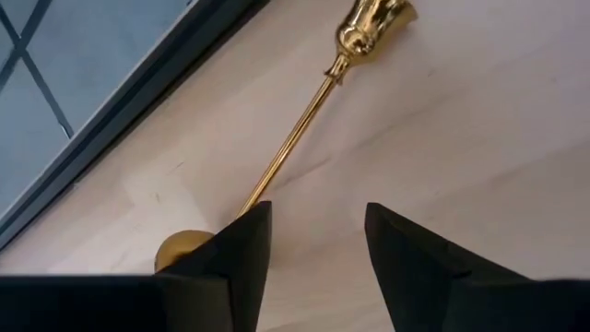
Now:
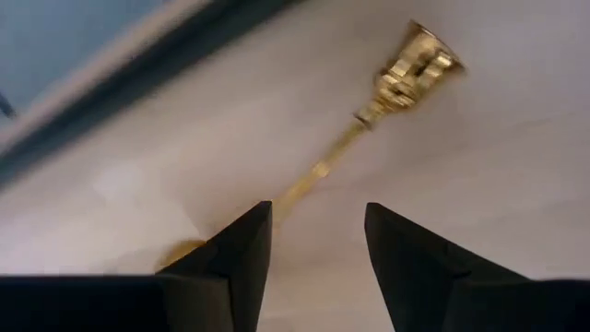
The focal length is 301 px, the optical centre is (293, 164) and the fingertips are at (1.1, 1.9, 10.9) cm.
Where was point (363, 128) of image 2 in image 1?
[333, 84]
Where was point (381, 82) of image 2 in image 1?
[342, 36]
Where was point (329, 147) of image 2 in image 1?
[308, 112]
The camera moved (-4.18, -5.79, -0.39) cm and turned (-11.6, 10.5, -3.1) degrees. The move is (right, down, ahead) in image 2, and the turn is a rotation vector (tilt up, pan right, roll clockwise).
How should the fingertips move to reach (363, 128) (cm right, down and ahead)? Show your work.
Same point in image 1: (333, 84)
Lens distortion: small
Without the rotation = (333, 84) rotated by (11.6, -10.5, 3.1) degrees = (285, 16)
Shift in y = 16 - 128 = -112 px
Pixels from centre = 16 - 164 = -148 px
Depth = (focal length · move down - pixels from centre · move ahead) / shift = (301 · (-5.79) - (-148) · (-0.39)) / (-112) = (-1742.79 - 57.72) / (-112) = -1800.51 / (-112) = 16.1 cm
Right of the camera = (x - centre x) · depth / focal length = (363 - 293) · 16.1 / 301 = 3.7 cm
Down from the camera = (y - centre y) · depth / focal length = (128 - 164) · 16.1 / 301 = -1.9 cm
Offset = (right, down, depth) - fingertips = (3.7, -1.9, 16.1) - (1.1, 1.9, 10.9) = (2.6, -3.8, 5.2) cm
Between the fingers? no
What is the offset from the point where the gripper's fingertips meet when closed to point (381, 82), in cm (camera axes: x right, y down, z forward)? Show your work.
Same point in image 1: (342, 36)
Lens distortion: small
Without the rotation = (342, 36) rotated by (11.6, -10.5, 3.1) degrees = (298, -39)
Shift in y = -39 - 82 = -121 px
Pixels from centre = -39 - 164 = -203 px
Depth = (focal length · move down - pixels from centre · move ahead) / shift = (301 · (-5.79) - (-203) · (-0.39)) / (-121) = (-1742.79 - 79.17) / (-121) = -1821.96 / (-121) = 15.1 cm
Right of the camera = (x - centre x) · depth / focal length = (381 - 293) · 15.1 / 301 = 4.4 cm
Down from the camera = (y - centre y) · depth / focal length = (82 - 164) · 15.1 / 301 = -4.1 cm
Offset = (right, down, depth) - fingertips = (4.4, -4.1, 15.1) - (1.1, 1.9, 10.9) = (3.3, -6.0, 4.2) cm
Between the fingers? no
